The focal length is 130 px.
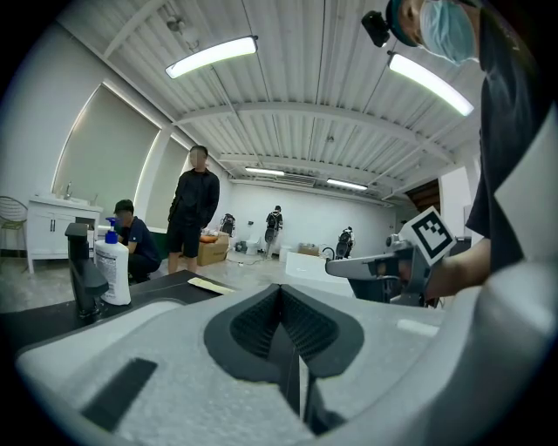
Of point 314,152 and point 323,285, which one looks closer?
point 323,285

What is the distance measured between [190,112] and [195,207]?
2306 mm

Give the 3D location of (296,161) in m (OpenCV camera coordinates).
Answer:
(0.471, -1.600, 3.368)

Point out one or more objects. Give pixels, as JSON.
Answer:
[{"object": "bottle", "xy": [112, 266]}, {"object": "faucet", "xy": [83, 270]}]

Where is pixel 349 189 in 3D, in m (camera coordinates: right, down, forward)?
(2.505, -1.125, 4.354)

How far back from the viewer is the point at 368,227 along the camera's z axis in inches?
167.35

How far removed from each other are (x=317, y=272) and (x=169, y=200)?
3439mm

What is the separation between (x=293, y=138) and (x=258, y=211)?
113.52 inches

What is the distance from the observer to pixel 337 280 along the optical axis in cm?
132.1

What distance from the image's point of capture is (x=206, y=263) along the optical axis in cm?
240.1

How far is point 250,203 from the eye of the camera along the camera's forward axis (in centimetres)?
488.7

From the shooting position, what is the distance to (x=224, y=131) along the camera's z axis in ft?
8.570

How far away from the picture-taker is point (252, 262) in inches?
132.30

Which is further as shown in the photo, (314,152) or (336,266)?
(314,152)

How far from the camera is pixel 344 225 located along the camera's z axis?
438.1cm

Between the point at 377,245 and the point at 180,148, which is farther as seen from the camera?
the point at 377,245

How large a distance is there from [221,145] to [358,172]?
149.80 inches

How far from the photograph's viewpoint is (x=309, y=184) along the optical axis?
4251 millimetres
